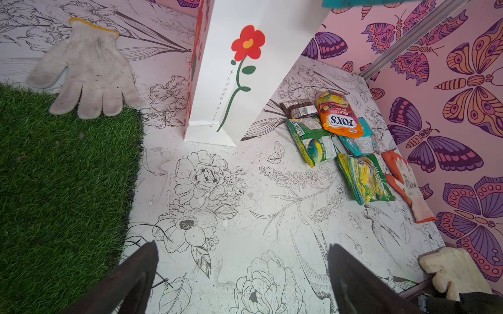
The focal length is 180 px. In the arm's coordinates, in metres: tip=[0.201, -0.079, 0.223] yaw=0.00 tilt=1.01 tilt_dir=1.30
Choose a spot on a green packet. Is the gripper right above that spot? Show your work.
Green packet: pixel (313, 140)
Spot straight below the gripper: (184, 254)
Error right in the picture ≈ 0.278 m
Error up in the picture ≈ 0.235 m
Picture right, in the arm's axes = (cos(yaw), sin(yaw)) = (cos(0.00), sin(0.00)) = (1.000, 0.000)
Picture up, in the arm's axes = (-sin(yaw), cos(yaw)) = (0.000, 1.000)
Move = error right × picture right + error up × picture up = 0.278 × (1.000, 0.000) + 0.235 × (0.000, 1.000) = (0.278, 0.235) m
Target = tip + move = (0.201, -0.079) + (0.278, 0.235) = (0.479, 0.156) m
Length of the move = √(0.278² + 0.235²) = 0.364 m
Lined up (within 0.02 m)? 0.364 ≥ 0.02, so no
